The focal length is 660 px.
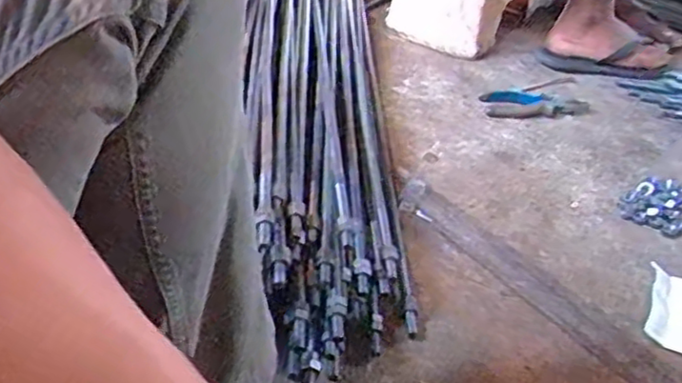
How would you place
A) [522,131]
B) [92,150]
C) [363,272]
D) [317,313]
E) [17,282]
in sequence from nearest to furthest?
[17,282] → [92,150] → [317,313] → [363,272] → [522,131]

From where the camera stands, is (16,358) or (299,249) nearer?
(16,358)

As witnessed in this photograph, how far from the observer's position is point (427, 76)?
1.146 m

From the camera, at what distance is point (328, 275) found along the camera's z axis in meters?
0.657

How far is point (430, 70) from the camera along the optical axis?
1153 mm

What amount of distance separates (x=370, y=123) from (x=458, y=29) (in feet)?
1.177

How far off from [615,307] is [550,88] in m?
0.473

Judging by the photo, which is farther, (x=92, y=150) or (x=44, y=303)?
(x=92, y=150)

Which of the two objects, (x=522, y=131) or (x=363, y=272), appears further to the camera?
(x=522, y=131)

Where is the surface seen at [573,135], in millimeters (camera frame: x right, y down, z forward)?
(364, -87, 1036)

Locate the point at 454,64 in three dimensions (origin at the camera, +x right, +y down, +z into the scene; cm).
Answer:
(19.9, -22.2, 116.1)

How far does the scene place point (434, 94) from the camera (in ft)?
3.573

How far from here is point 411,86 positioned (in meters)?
1.115

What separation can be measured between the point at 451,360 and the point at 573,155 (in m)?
0.455

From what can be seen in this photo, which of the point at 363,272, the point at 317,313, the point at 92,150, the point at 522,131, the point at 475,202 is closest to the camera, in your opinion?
the point at 92,150

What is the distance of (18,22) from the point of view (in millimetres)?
277

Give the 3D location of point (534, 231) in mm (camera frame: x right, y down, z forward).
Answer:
(249, 51, 852)

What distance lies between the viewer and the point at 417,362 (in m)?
0.676

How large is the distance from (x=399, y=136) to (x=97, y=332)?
0.783 m

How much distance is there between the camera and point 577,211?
887 millimetres

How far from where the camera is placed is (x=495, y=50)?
3.935ft

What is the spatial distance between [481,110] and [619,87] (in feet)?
0.911

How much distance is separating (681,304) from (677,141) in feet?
1.169
